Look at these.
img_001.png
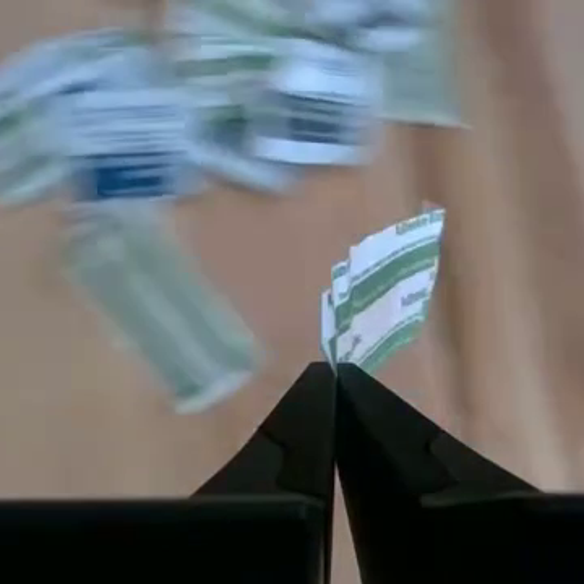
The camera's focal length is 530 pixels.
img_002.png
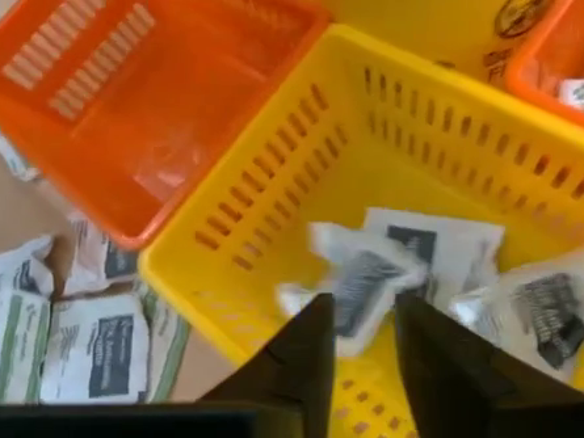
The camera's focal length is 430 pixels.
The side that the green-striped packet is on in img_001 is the left.
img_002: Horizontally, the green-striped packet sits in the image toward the left.
